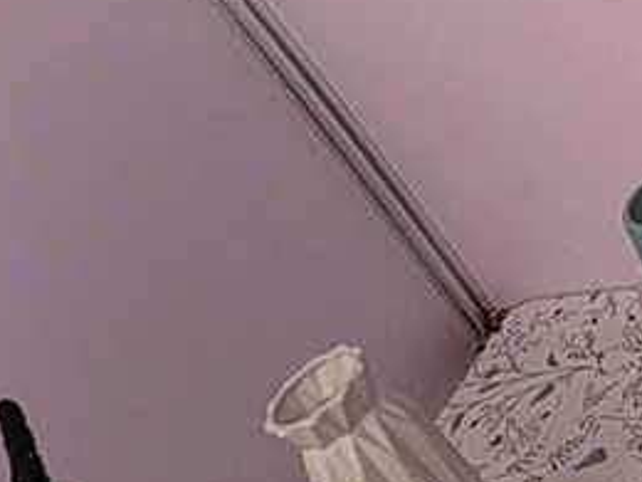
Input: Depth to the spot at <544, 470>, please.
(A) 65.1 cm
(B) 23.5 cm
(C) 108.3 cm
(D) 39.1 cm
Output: A
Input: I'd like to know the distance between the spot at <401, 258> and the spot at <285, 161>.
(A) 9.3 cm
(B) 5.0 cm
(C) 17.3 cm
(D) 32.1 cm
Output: C
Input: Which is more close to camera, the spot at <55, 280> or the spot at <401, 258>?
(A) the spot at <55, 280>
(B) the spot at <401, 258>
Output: A
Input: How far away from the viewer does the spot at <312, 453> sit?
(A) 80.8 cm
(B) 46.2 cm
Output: B
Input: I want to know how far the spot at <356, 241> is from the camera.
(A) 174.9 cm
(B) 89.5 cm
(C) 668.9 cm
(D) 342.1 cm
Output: B
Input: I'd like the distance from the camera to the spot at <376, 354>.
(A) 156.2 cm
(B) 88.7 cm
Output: B
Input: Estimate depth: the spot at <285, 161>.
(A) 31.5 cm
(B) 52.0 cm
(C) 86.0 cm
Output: C
